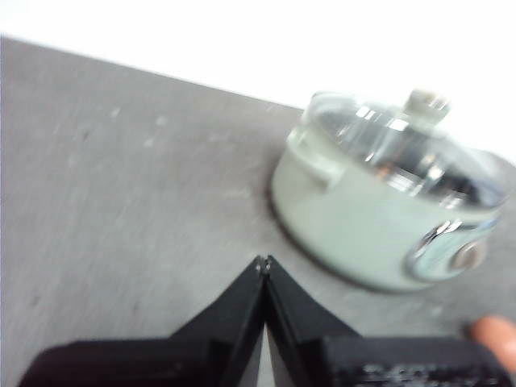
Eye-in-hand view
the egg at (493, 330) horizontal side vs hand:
Right.
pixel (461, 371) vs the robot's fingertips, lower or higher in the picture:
Lower.
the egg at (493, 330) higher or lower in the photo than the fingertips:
Lower.
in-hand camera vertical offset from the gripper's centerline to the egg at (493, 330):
Down 7.5 inches.
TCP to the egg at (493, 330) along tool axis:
7.3 inches.
